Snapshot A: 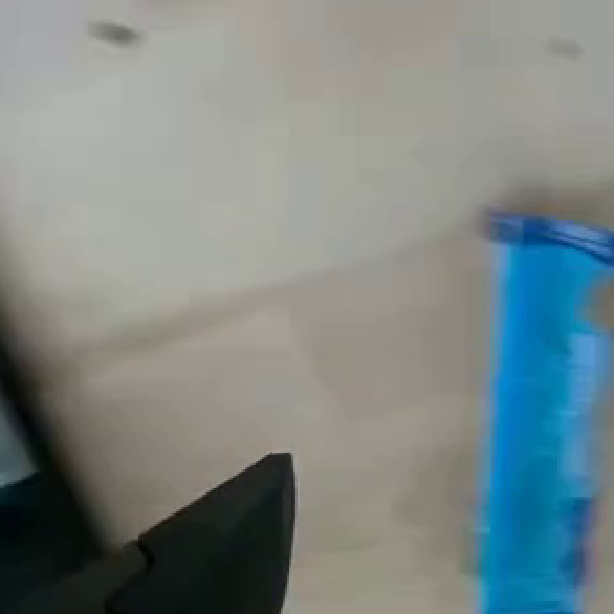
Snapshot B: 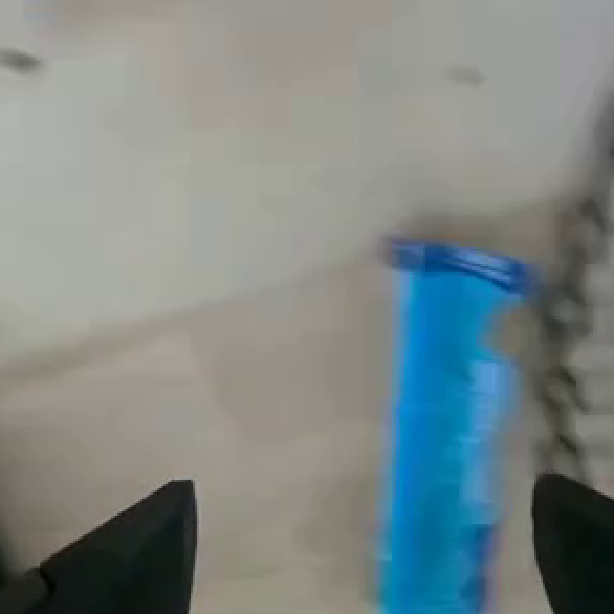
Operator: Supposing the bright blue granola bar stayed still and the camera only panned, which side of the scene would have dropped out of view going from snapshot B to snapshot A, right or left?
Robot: right
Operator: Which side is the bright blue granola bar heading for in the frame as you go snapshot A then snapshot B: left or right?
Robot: left
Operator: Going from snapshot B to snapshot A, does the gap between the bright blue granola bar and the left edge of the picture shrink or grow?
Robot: grow
